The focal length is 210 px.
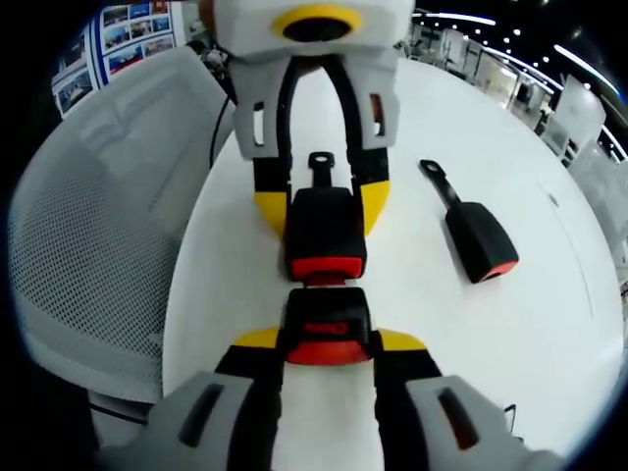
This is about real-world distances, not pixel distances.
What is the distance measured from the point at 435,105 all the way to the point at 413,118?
161 millimetres

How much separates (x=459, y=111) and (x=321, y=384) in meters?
0.61

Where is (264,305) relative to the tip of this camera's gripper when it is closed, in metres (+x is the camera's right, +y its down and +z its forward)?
(-0.042, -0.018, 0.008)

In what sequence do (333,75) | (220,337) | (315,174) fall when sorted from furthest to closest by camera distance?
(315,174)
(220,337)
(333,75)

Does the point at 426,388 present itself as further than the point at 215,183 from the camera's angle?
No

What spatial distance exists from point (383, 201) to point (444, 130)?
11.19 inches

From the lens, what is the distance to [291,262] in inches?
4.78

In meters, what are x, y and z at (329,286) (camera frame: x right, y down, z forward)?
(0.006, 0.028, 0.127)

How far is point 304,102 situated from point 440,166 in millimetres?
268

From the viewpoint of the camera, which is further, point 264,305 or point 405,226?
point 405,226

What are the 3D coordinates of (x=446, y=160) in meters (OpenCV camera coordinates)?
(0.170, -0.108, 0.225)

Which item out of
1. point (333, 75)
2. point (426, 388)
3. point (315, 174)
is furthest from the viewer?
point (315, 174)

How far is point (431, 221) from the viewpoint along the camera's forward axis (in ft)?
0.56

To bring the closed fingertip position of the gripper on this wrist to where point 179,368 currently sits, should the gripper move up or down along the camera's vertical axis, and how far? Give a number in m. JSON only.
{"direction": "down", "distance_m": 0.031}

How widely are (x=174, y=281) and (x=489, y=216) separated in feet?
0.93

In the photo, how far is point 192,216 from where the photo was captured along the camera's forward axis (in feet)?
0.59

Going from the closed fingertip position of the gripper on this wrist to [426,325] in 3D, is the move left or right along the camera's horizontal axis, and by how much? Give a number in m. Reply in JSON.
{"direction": "right", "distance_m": 0.070}

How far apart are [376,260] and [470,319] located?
92mm

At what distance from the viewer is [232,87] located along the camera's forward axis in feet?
0.28

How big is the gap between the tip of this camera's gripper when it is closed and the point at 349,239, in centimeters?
6.4

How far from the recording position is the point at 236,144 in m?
0.24

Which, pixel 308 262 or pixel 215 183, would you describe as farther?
pixel 215 183

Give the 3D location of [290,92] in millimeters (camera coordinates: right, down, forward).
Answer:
(-17, -86, 98)

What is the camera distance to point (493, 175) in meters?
0.22

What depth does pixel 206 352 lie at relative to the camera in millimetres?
113

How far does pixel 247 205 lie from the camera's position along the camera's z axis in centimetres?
18.3

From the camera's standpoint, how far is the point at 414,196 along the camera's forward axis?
0.613ft
